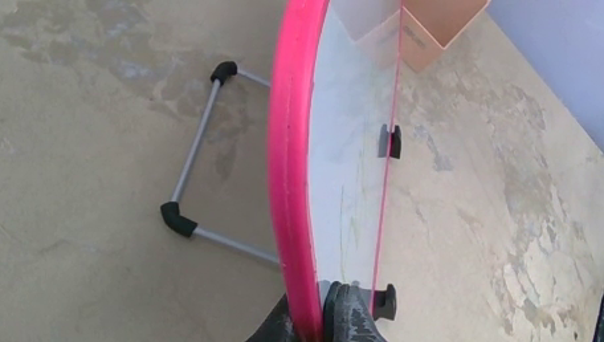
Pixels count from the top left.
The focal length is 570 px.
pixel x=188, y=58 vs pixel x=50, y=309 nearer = pixel x=50, y=309
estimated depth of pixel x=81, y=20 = 40.2 centimeters
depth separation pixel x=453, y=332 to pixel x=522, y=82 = 31.9 centimeters
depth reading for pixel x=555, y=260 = 59.3 centimeters
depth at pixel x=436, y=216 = 51.5 centimeters
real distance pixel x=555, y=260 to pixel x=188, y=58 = 43.1 centimeters
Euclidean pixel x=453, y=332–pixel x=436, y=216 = 11.0 centimeters
